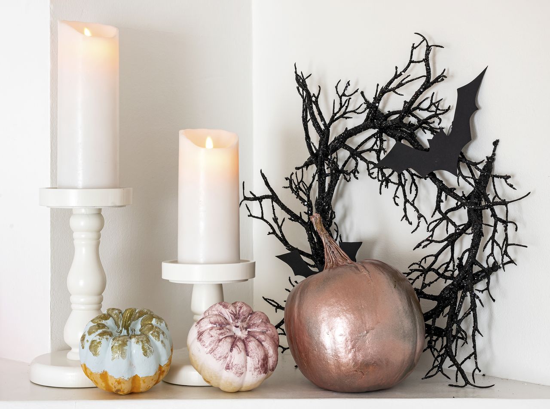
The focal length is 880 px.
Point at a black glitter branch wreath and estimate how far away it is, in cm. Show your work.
Pixel: (445, 229)
Edges: (296, 70), (478, 370)
Size in pixels = sqrt((478 - 296)**2 + (370 - 70)**2) = 351 px
Real size ~ 46.4 cm
Depth = focal length * real size / size in pixels = 880 * 46.4 / 351 = 116.3 cm
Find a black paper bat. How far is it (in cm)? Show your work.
Pixel: (439, 141)
Edges: (396, 171), (485, 70)
Size in pixels = sqrt((485 - 396)**2 + (171 - 70)**2) = 135 px
Real size ~ 17.1 cm
Depth = focal length * real size / size in pixels = 880 * 17.1 / 135 = 111.5 cm
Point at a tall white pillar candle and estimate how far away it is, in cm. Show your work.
Pixel: (87, 106)
Edges: (87, 23), (87, 186)
Size in pixels = 186 - 23 = 163 px
Real size ~ 20.5 cm
Depth = focal length * real size / size in pixels = 880 * 20.5 / 163 = 110.7 cm
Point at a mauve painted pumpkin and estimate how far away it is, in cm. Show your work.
Pixel: (353, 324)
Edges: (312, 216), (388, 386)
Size in pixels = sqrt((388 - 312)**2 + (386 - 216)**2) = 186 px
Real size ~ 21.8 cm
Depth = focal length * real size / size in pixels = 880 * 21.8 / 186 = 103.1 cm
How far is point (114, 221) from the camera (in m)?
1.229
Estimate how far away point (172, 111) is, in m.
1.304
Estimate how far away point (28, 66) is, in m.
1.185
